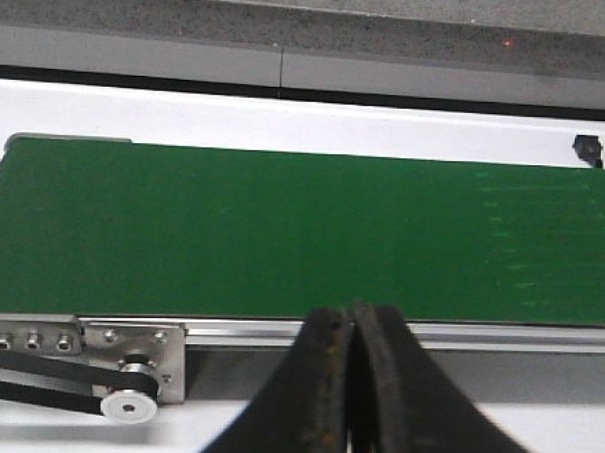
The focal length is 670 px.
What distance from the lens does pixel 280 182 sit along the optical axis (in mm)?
443

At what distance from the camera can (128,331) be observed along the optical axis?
0.35 m

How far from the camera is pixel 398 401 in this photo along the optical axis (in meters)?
0.08

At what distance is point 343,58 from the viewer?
24.43 inches

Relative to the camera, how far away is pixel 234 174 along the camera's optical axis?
446 mm

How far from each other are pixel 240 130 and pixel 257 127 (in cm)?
1.6

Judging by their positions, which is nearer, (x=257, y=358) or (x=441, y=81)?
(x=257, y=358)

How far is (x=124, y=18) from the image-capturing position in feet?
1.95

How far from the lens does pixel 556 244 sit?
41.4 centimetres

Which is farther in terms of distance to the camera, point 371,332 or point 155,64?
point 155,64

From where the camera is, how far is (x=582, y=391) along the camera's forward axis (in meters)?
0.42

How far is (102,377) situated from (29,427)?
0.217 ft

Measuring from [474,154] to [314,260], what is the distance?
0.890 ft

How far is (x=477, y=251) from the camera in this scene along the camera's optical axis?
0.41m

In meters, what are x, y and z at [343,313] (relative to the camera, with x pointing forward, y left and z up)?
(0.116, -0.007, -0.015)

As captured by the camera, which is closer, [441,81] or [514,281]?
[514,281]

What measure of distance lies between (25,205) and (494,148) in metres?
0.40

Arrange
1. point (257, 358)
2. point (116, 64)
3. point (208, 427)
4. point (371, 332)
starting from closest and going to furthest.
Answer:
point (371, 332), point (208, 427), point (257, 358), point (116, 64)

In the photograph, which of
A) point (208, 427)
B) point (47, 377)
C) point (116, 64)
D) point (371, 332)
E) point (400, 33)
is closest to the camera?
point (371, 332)

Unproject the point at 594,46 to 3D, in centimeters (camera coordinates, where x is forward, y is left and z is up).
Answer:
(59.9, -26.7, 16.5)

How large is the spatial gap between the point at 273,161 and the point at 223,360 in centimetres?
13.4

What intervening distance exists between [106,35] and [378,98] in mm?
255

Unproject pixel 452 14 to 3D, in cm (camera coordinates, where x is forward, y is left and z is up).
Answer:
(59.6, -13.5, 19.1)
